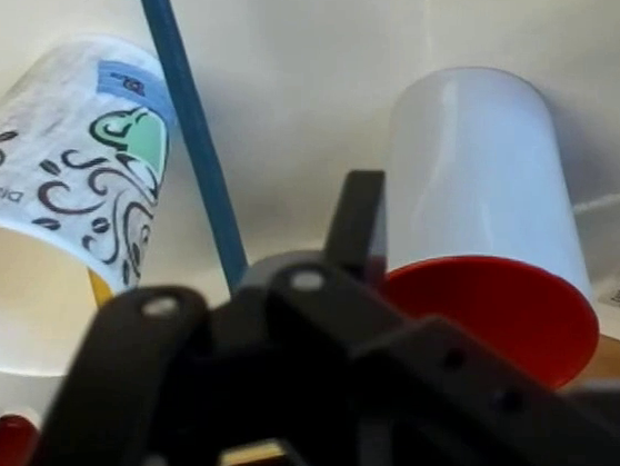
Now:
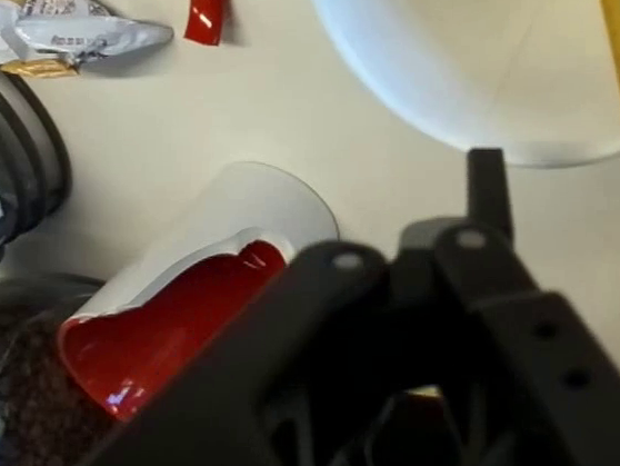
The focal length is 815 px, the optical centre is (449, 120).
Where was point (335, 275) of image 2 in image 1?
on the gripper
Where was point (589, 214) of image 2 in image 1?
hidden
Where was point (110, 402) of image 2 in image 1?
out of view
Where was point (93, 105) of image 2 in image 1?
out of view
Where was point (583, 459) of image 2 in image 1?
on the gripper
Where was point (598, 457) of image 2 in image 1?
on the gripper
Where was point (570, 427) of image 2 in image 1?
on the gripper
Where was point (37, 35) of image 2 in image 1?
out of view
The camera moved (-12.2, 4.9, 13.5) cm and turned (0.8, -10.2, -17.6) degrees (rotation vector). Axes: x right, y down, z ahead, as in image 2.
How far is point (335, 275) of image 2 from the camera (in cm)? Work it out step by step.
Same point in image 1: it moves with the camera, so can't triangulate
Depth by eye ≈ 11.4 cm
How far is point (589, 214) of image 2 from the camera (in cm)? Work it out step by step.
Same point in image 1: hidden, so can't triangulate
Depth by eye ≈ 34.9 cm
